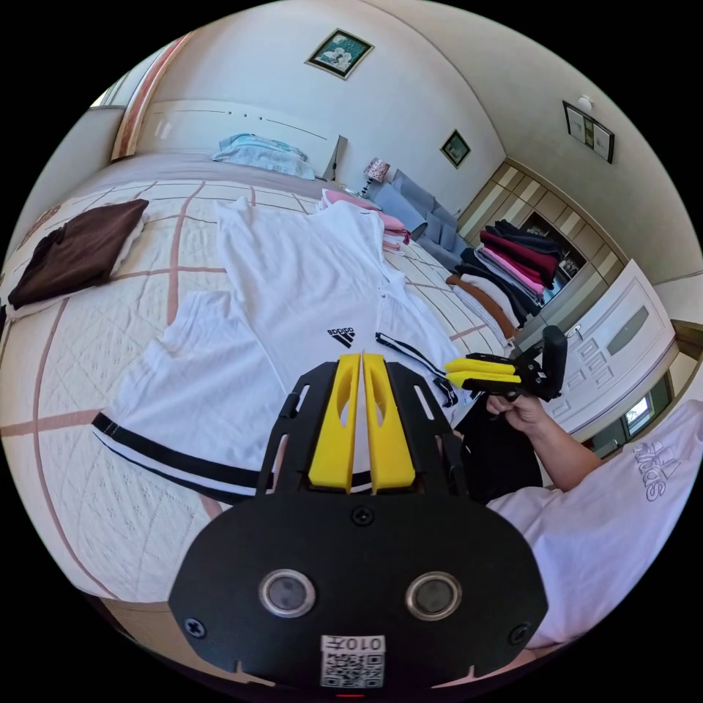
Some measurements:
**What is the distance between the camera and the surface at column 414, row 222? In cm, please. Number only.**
200.2

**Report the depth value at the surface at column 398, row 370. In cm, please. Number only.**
10.8

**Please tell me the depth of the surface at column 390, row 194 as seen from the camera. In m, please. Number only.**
2.113

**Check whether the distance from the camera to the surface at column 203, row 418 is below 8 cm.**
Nope.

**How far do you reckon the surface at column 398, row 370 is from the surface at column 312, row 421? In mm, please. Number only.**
52

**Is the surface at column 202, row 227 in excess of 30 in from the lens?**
Nope.

